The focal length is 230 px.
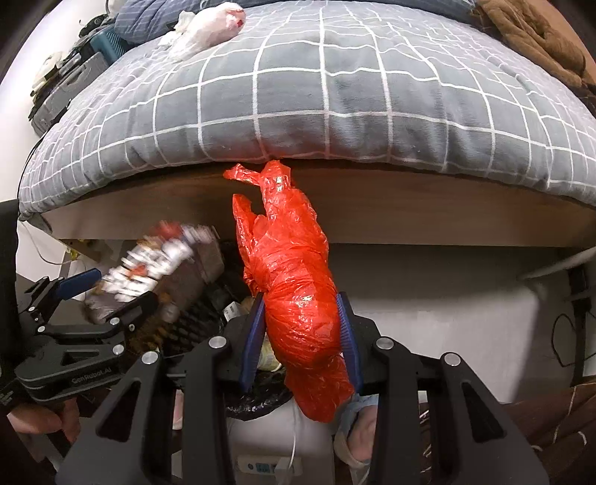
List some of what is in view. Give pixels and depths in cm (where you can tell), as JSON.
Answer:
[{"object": "white power strip", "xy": [268, 466]}, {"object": "black bag", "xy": [263, 399], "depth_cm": 26.6}, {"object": "white plastic bag", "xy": [209, 26]}, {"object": "crumpled red plastic bag", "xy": [294, 283], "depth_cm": 10.4}]

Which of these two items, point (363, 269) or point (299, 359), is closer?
point (299, 359)

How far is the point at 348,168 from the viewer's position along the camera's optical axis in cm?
20.0

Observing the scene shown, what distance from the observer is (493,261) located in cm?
52.3

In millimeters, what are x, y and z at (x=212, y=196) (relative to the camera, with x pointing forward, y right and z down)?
(255, -109, -56)

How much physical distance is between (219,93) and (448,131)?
0.568ft

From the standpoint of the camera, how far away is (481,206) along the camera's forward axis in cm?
22.2

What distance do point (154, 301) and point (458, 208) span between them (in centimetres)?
32.8

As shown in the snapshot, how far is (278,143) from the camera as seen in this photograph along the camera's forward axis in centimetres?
15.6

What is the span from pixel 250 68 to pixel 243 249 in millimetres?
135

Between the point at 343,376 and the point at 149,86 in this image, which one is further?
the point at 149,86

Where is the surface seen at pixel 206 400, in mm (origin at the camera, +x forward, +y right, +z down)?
(47, -26, 42)

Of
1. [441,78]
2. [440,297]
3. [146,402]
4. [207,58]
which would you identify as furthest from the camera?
[440,297]

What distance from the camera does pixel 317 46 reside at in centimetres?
13.4

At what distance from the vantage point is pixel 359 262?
58.1 cm

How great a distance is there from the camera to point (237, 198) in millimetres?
153

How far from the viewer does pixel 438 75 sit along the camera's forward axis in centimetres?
12.1

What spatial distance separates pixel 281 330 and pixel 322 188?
166mm
